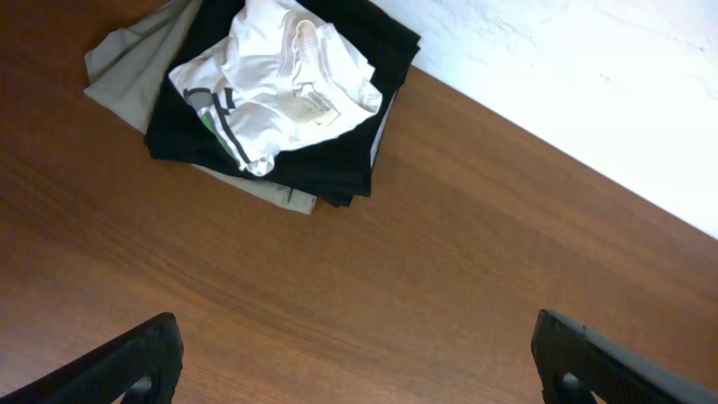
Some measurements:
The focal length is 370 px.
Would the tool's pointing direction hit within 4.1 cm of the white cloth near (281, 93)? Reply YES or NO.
NO
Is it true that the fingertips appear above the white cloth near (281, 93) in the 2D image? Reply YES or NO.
NO
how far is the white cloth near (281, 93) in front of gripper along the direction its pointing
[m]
0.354 m
